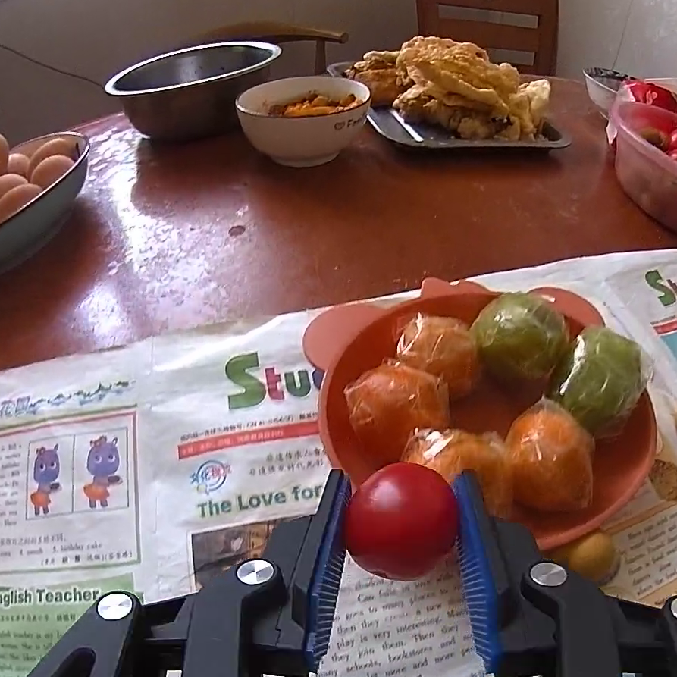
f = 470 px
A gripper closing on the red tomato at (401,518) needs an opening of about 3 centimeters.
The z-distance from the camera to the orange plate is 21 centimeters.
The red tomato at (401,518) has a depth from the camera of 10 centimeters.
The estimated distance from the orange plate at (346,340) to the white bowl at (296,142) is 21 centimeters.
